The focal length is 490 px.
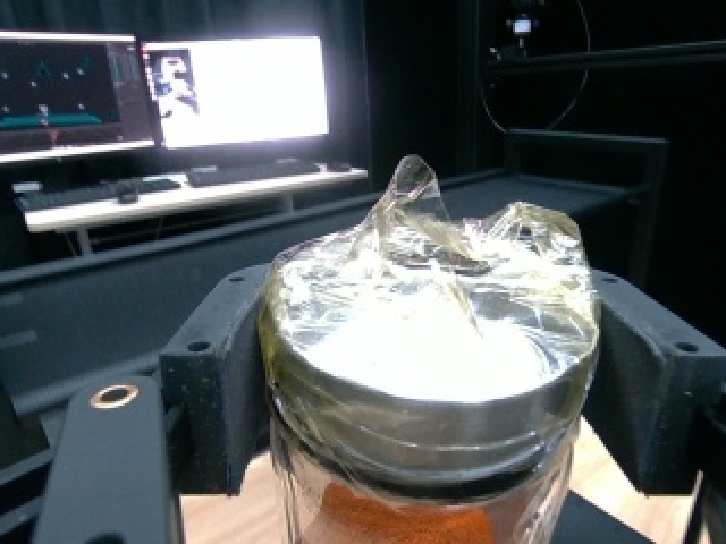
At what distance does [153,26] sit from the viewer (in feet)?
5.878

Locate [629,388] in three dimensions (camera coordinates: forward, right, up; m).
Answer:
(0.077, 0.042, -0.018)

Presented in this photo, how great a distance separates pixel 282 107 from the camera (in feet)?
6.133

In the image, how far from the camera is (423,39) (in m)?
1.494

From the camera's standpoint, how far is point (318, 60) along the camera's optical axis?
186.7cm

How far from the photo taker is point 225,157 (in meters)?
1.921

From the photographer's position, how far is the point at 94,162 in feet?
5.554

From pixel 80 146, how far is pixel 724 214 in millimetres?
1796

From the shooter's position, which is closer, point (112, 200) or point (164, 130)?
point (112, 200)

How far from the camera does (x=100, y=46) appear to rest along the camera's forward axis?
5.123 feet

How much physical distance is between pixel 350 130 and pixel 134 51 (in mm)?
974

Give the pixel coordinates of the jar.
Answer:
(429, 375)

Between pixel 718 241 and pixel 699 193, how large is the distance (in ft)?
0.371

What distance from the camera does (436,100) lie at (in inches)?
61.11

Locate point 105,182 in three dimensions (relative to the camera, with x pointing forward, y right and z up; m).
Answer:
(1.712, -0.899, 0.313)

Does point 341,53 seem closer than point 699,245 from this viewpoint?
No

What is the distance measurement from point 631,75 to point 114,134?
5.055 feet

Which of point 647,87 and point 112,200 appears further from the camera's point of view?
point 112,200
